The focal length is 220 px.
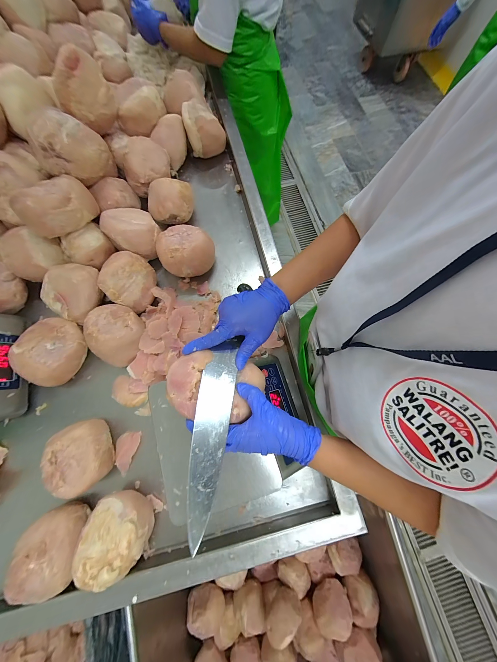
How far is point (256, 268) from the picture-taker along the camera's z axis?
1.924 ft

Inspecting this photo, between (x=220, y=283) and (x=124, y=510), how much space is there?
0.502 m

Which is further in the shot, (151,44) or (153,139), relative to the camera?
(151,44)

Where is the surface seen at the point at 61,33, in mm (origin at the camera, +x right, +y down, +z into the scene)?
(-635, -1015, 760)

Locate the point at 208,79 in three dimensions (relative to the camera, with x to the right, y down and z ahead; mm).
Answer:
(-142, -897, 794)

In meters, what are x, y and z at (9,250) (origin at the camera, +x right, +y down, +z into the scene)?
(-0.541, -0.183, 0.504)

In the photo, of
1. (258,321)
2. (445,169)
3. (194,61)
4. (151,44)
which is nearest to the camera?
(445,169)

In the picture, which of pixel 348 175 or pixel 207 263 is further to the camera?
pixel 348 175

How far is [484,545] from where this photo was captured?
20.1 centimetres

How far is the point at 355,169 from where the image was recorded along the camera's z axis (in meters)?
1.665

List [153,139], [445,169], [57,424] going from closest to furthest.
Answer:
[445,169]
[57,424]
[153,139]

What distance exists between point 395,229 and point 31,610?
0.772 m

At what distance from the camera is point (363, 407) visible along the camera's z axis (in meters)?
0.240

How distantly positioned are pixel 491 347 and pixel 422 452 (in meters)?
0.103

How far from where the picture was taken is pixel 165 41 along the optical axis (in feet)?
2.503

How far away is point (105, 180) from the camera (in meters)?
0.557

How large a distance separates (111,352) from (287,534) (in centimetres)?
49.0

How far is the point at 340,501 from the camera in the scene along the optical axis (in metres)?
0.409

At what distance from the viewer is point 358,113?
5.826ft

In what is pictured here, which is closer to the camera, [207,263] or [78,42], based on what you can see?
[207,263]

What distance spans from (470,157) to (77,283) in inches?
24.82

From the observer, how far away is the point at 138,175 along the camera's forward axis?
0.583 m

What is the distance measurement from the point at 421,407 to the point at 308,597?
1006 mm
